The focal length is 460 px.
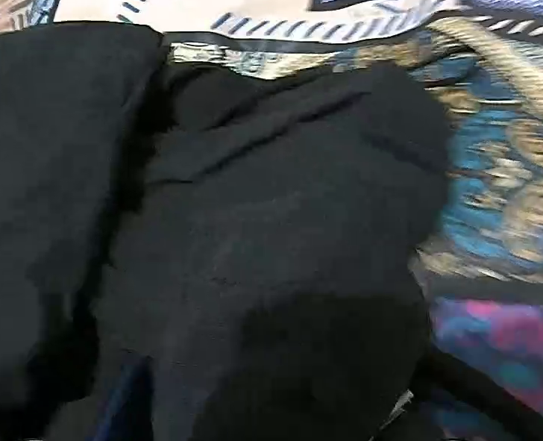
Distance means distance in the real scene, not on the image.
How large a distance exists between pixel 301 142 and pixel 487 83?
7.0cm

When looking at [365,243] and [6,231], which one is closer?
[365,243]

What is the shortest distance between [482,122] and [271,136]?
68 millimetres

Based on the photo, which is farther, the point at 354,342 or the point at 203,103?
the point at 203,103

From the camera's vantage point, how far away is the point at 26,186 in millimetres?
143

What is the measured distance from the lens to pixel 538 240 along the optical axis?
4.15 inches

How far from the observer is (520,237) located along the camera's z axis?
10.9 cm

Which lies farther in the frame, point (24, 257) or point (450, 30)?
point (450, 30)

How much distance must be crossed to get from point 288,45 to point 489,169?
5.19 inches

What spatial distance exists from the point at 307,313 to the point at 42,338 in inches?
3.28

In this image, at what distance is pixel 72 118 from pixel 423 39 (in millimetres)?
142

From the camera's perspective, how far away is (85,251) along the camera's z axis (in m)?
0.138

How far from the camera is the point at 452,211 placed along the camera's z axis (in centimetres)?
12.3

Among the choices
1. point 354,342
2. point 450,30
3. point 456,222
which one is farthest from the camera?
point 450,30

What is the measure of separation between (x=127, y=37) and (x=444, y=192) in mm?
139

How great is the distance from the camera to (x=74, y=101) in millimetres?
157

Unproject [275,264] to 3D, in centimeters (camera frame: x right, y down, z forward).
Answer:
(0.1, 1.0, 10.7)

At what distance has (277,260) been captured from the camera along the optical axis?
10.7cm

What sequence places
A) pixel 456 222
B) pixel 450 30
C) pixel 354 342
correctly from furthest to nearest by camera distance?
pixel 450 30, pixel 456 222, pixel 354 342

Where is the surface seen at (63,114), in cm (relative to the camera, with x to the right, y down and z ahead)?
(-7.6, -4.0, 15.4)

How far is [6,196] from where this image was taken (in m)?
0.142

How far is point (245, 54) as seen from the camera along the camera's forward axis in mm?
222

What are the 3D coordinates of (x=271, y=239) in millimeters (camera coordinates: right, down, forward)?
(0, 4, 111)
